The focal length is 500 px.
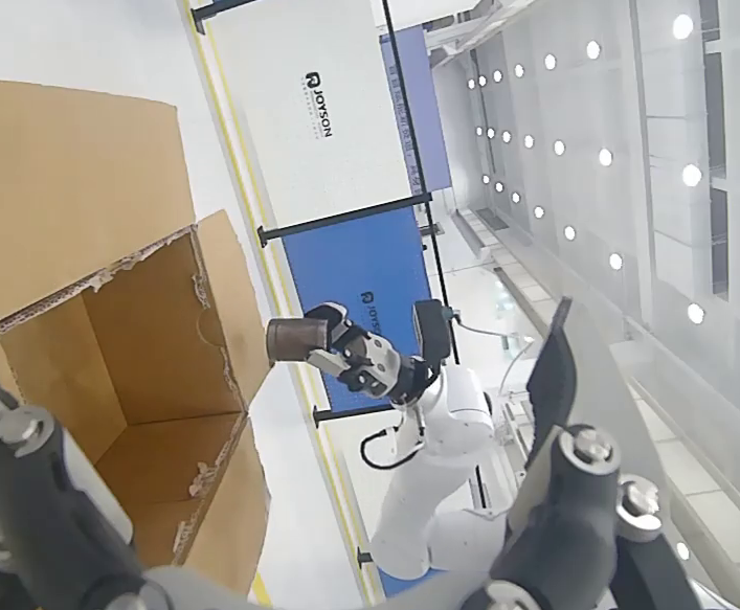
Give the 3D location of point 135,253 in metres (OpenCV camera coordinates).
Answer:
(-0.184, -0.040, 0.376)

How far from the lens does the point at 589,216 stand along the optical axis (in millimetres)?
7138

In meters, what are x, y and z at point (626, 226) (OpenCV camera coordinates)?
(3.224, -0.991, 6.542)

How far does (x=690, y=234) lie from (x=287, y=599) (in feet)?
17.88

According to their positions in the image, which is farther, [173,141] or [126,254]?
[173,141]

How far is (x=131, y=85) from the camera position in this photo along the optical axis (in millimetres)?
1956

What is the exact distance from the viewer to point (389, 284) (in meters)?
3.32

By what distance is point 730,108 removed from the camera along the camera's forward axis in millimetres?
4843

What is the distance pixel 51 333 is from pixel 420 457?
0.48 meters

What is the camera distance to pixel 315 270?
3351 mm

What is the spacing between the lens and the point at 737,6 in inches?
177.64

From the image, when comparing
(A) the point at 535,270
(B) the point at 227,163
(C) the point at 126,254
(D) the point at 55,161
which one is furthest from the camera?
(A) the point at 535,270

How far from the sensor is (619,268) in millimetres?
6849

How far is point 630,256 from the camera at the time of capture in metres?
6.60

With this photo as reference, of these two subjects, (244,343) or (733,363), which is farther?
(733,363)

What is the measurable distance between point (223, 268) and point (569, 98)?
7.55 metres

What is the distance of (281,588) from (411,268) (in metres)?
1.99

